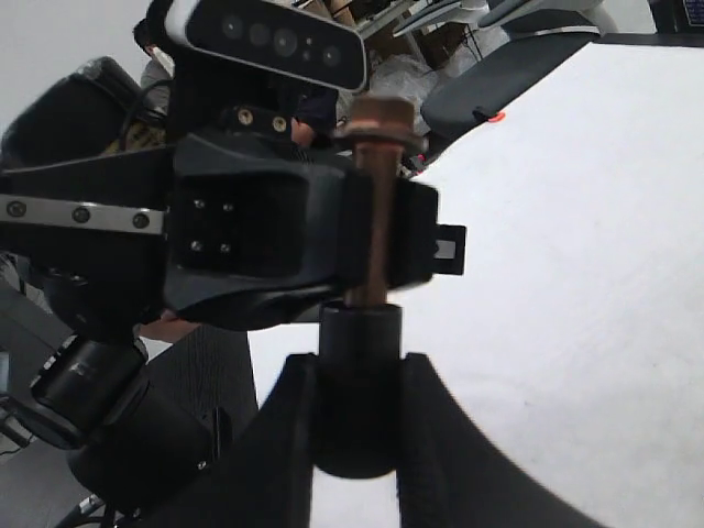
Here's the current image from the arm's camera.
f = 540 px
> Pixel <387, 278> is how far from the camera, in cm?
11 cm
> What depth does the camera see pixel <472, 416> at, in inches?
15 in
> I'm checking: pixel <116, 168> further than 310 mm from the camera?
no
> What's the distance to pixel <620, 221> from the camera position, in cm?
46 cm
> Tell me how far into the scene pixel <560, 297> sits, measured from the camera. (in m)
0.43 m
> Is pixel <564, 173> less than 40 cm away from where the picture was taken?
no
